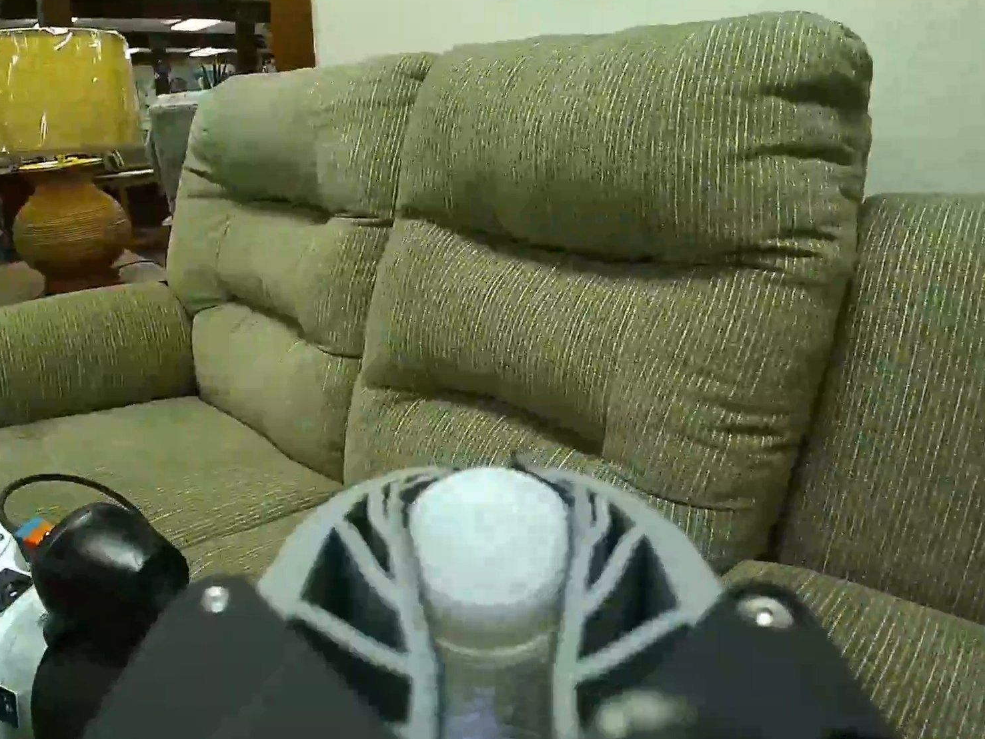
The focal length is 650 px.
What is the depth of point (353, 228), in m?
0.979
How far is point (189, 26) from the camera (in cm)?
484.3
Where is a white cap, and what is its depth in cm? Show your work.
Position in the image: (491, 538)
Endpoints: (483, 468), (500, 646)
Span in pixels = √((500 - 483)² + (646 - 468)²) = 179 px
Real span ≈ 2.8 cm
Distance from the camera = focal length × real span / span in pixels = 650 × 2.8 / 179 = 10.2 cm
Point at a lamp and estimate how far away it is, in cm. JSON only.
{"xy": [47, 97], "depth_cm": 128.0}
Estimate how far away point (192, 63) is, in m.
4.973
